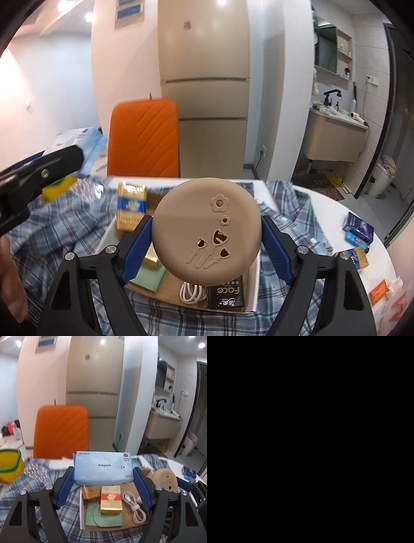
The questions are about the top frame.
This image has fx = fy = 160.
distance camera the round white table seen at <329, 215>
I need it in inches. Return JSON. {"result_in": 11.1}
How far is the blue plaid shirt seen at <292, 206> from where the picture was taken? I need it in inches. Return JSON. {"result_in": 11.8}
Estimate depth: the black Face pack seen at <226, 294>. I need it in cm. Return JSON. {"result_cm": 16.0}
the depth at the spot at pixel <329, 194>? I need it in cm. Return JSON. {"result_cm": 132.0}
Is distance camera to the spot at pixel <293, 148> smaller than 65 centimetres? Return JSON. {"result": false}
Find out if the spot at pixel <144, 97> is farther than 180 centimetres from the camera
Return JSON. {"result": false}
